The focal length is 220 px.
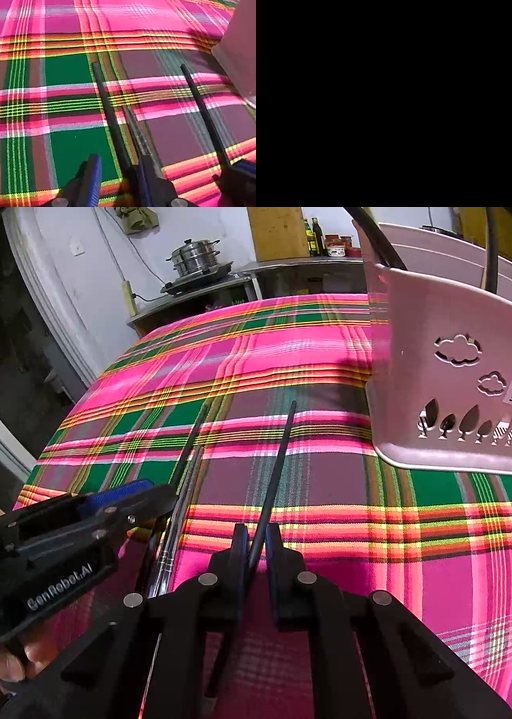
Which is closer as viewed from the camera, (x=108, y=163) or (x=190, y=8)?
(x=108, y=163)

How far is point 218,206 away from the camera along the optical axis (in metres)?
0.124

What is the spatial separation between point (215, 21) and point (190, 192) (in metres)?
0.271

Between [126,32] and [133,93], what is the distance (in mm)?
84

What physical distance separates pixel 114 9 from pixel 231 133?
7.52 inches

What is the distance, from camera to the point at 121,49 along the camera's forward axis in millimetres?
200

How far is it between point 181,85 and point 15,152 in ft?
0.463

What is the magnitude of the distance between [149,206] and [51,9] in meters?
0.227

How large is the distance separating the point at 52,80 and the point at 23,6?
132 millimetres

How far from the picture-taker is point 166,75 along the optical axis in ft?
0.625

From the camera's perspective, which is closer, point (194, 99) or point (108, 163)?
point (108, 163)

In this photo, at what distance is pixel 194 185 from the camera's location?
0.431ft

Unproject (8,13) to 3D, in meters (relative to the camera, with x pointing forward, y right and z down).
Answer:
(0.205, -0.134, -0.102)

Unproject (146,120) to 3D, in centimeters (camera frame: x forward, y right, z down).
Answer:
(15.6, 1.3, 1.2)

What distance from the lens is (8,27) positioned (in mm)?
188

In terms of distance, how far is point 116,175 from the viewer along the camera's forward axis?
125 mm

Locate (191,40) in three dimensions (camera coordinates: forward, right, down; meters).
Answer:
(0.240, 0.074, -0.073)

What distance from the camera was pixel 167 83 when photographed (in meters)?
0.185

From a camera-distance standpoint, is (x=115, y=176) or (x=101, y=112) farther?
(x=101, y=112)

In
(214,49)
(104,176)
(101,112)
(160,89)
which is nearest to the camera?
(104,176)

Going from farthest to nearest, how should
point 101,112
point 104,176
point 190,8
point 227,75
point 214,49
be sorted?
1. point 190,8
2. point 214,49
3. point 227,75
4. point 101,112
5. point 104,176

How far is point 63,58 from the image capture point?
176 millimetres

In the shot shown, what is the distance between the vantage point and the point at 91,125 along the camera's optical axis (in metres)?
0.143
